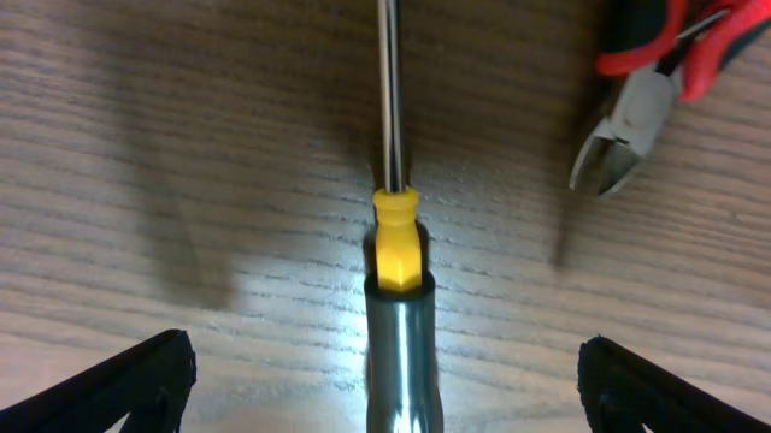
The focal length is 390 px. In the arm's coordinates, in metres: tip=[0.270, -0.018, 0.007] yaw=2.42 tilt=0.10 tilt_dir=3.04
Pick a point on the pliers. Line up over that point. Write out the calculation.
Pliers: pixel (628, 126)
Going straight down, the gripper lands at: (382, 345)
Error right in the image ≈ 0.054 m
Error up in the image ≈ 0.053 m
Image right, in the arm's axes = (cos(yaw), sin(yaw)) = (cos(2.42), sin(2.42)) = (-0.751, 0.661)
Image up, in the arm's axes = (-sin(yaw), cos(yaw)) = (-0.661, -0.751)
Move = error right × image right + error up × image up = 0.054 × (-0.751, 0.661) + 0.053 × (-0.661, -0.751) = (-0.076, -0.004) m
Goal = tip + move = (0.270, -0.018) + (-0.076, -0.004) = (0.194, -0.022) m
Length of the move = √((-0.076)² + (-0.004)²) = 0.076 m
Lined up before the move (within 0.02 m)? 0.076 ≥ 0.02, so no
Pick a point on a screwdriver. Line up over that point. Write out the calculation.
Screwdriver: pixel (395, 235)
Going straight down, the gripper lands at: (382, 345)
Error right in the image ≈ 0.003 m
Error up in the image ≈ 0.028 m
Image right, in the arm's axes = (cos(yaw), sin(yaw)) = (cos(2.42), sin(2.42)) = (-0.751, 0.661)
Image up, in the arm's axes = (-sin(yaw), cos(yaw)) = (-0.661, -0.751)
Move = error right × image right + error up × image up = 0.003 × (-0.751, 0.661) + 0.028 × (-0.661, -0.751) = (-0.021, -0.019) m
Goal = tip + move = (0.270, -0.018) + (-0.021, -0.019) = (0.249, -0.037) m
Length of the move = √((-0.021)² + (-0.019)²) = 0.028 m
Lined up before the move (within 0.02 m)? 0.028 ≥ 0.02, so no
